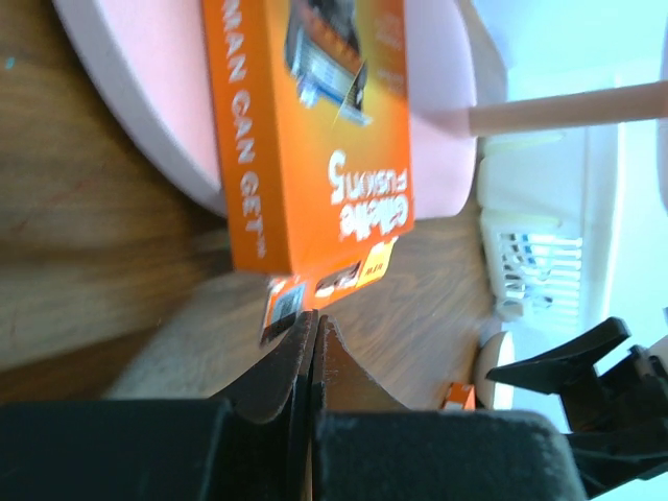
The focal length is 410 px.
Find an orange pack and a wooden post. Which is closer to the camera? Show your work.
Orange pack: pixel (309, 82), depth ≈ 12.2 cm
Wooden post: pixel (634, 103), depth ≈ 32.2 cm
Comparison: 12.2 < 32.2
Answer: orange pack
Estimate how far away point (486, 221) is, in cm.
55.5
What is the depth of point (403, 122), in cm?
18.1
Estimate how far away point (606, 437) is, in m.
0.301
